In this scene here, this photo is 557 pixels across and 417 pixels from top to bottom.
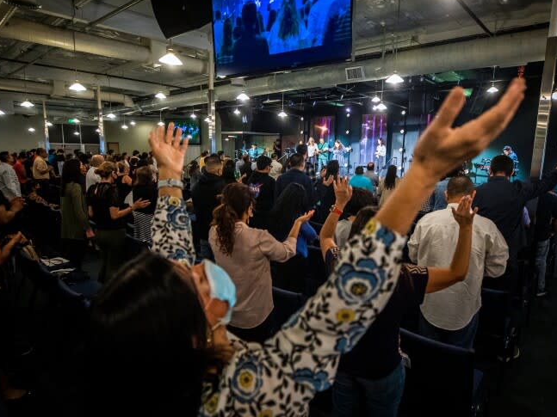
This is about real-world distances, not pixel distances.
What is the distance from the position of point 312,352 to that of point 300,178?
154 inches

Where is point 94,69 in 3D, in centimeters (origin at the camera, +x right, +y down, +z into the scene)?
(-556, -424, 1037)

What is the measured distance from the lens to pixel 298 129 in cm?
1780

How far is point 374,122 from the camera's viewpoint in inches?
582

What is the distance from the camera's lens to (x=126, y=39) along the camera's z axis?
25.6 feet

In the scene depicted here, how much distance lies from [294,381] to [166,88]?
13.6 meters

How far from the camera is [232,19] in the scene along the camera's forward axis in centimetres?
328

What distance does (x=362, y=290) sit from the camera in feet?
2.02

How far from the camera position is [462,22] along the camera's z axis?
5805 millimetres

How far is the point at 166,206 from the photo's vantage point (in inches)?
47.6

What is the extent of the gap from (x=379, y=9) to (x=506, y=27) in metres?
2.31

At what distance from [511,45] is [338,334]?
612 centimetres

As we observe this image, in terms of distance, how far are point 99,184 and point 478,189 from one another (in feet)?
12.7

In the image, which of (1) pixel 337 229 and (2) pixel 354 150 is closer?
(1) pixel 337 229

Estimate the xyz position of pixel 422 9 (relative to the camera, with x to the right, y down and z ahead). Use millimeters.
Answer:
(2392, -3315, 5315)

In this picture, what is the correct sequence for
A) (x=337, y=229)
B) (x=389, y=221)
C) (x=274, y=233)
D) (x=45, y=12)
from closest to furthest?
(x=389, y=221)
(x=337, y=229)
(x=274, y=233)
(x=45, y=12)

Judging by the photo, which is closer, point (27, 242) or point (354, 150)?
point (27, 242)

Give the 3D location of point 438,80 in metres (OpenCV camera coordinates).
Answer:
(5.03, -4.02, 10.03)

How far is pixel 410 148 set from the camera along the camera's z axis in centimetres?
1358

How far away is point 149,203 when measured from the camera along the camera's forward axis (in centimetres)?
372

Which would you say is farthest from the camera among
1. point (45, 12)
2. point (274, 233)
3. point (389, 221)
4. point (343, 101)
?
point (343, 101)

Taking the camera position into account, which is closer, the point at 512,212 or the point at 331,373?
the point at 331,373

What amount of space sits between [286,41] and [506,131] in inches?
427
